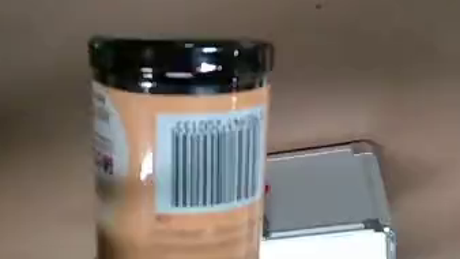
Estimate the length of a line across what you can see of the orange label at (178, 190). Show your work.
Real size ~ 3.8 cm
Edges: (97, 189), (263, 193)
Size in pixels = sqrt((263 - 97)**2 + (193 - 189)**2) = 166 px
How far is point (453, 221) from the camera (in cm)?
61.0
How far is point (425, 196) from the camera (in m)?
0.587
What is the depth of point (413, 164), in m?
0.555
